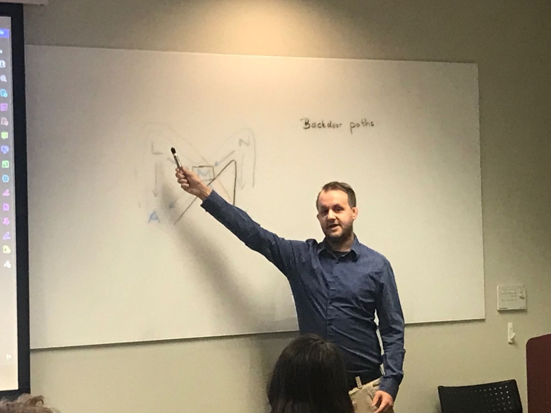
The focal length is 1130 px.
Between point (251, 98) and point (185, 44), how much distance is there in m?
0.40

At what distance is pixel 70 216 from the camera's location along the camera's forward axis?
4.84 metres

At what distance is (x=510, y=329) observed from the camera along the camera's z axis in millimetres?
5946

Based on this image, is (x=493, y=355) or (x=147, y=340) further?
(x=493, y=355)

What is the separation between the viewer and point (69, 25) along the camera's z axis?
4856mm

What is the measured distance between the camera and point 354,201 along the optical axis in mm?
5025

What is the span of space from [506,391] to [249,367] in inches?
55.1

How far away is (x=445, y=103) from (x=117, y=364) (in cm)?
213

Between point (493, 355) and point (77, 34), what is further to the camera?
point (493, 355)

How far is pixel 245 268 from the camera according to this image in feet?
17.1

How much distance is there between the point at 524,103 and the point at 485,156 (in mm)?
388

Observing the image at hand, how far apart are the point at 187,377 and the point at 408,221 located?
54.1 inches

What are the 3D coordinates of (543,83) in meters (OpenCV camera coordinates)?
(1.44, -0.67, 6.07)

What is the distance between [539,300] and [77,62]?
2.79 m

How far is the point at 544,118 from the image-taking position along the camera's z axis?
6.09 meters

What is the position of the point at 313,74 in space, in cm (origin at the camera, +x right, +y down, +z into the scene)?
(18, -63, 538)

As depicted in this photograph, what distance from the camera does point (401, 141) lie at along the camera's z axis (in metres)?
5.62

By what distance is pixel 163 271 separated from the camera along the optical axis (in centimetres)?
503

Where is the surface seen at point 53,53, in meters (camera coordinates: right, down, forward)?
(-0.93, -0.64, 4.81)

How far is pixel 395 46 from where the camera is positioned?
18.4 feet
